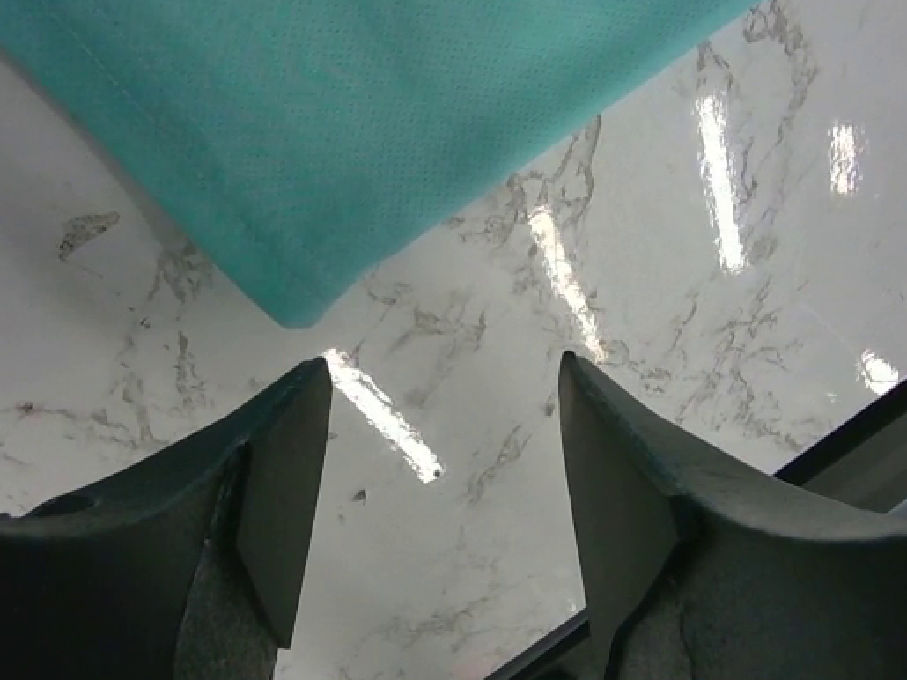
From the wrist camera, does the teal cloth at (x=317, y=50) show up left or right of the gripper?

Left, no doubt.

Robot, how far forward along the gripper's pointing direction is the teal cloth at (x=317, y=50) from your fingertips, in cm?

4.5 centimetres ahead.

